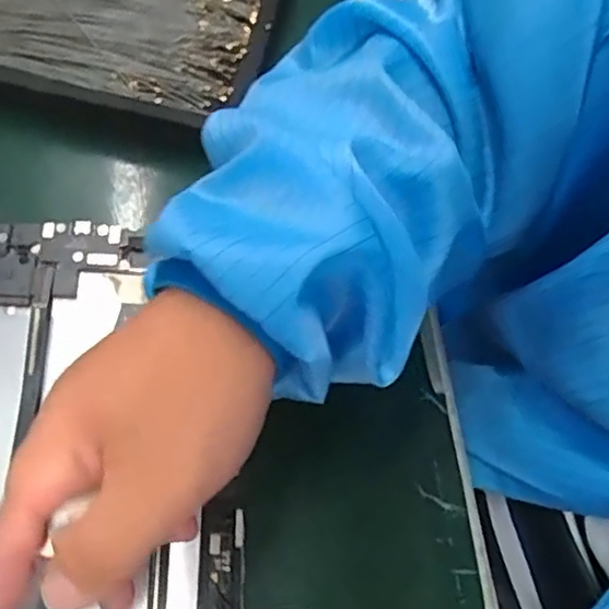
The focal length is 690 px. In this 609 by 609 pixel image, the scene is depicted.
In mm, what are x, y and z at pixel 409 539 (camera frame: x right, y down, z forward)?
(46, 104, 299)

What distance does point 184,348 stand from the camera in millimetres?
200

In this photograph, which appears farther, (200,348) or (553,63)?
(553,63)

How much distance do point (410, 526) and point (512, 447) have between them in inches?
2.19

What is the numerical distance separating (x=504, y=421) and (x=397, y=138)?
0.458 feet

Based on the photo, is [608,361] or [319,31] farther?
[319,31]

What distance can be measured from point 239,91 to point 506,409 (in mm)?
219

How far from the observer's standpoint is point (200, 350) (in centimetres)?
19.9

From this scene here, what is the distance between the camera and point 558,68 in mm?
248

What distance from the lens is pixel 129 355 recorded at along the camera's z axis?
0.203m

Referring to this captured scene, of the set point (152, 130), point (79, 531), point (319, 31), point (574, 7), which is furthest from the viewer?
point (152, 130)

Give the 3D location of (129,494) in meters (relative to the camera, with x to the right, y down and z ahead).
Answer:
(-0.050, 0.054, 0.187)

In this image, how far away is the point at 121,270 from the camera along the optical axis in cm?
31.0

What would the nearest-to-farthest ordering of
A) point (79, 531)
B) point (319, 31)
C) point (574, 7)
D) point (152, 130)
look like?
point (79, 531) < point (574, 7) < point (319, 31) < point (152, 130)

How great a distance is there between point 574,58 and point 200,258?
14.4cm

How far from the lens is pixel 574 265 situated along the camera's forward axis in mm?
253

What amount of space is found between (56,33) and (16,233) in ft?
0.447

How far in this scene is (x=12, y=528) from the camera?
7.42 inches

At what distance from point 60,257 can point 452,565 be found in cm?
22.2

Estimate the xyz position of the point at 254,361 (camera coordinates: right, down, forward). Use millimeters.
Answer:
(-15, 17, 203)

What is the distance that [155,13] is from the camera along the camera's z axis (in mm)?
395

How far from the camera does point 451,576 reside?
0.292m

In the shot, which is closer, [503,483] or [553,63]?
[553,63]
